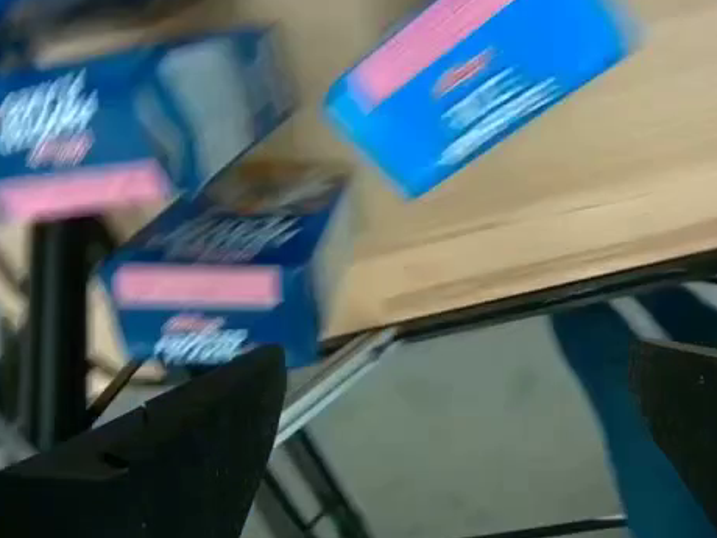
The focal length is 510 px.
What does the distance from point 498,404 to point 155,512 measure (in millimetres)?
1253

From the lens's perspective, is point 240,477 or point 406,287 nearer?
point 240,477

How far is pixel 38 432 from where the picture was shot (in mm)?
242

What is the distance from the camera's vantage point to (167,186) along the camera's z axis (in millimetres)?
158

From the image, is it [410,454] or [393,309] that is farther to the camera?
[410,454]

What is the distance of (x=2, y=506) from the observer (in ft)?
0.15

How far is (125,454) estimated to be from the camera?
0.209 ft

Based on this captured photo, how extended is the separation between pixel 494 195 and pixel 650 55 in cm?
11.5

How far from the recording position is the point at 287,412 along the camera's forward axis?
33.3 cm

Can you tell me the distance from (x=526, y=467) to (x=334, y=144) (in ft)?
4.21

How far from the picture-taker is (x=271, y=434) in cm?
9.9

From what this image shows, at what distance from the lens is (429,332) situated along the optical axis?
373 mm

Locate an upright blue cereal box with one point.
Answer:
(482, 77)

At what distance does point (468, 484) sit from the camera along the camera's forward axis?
1389 millimetres

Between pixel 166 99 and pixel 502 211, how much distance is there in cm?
22.6

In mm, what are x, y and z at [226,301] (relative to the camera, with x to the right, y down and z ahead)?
(-47, 12, 186)

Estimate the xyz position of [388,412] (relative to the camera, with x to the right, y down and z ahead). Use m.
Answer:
(0.079, 0.365, 1.278)

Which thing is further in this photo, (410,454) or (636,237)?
(410,454)
